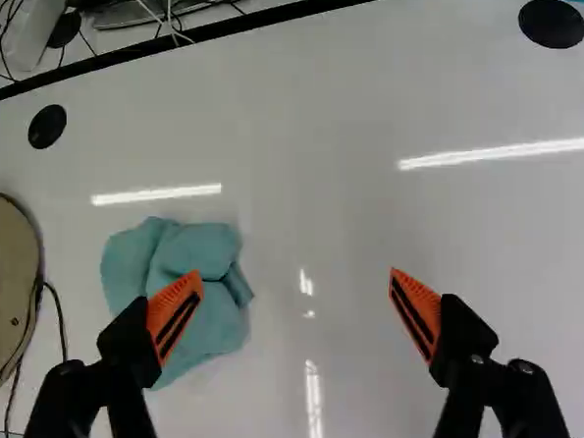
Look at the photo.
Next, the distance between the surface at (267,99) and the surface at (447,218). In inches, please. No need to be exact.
approx 12 in

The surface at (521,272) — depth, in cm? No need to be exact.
26 cm.

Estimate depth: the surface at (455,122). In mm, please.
Estimated at 307 mm.

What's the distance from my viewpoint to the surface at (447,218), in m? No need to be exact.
Roughly 0.28 m.

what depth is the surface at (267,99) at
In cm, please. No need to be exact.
It's about 36 cm away.

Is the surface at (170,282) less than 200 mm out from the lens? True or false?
False

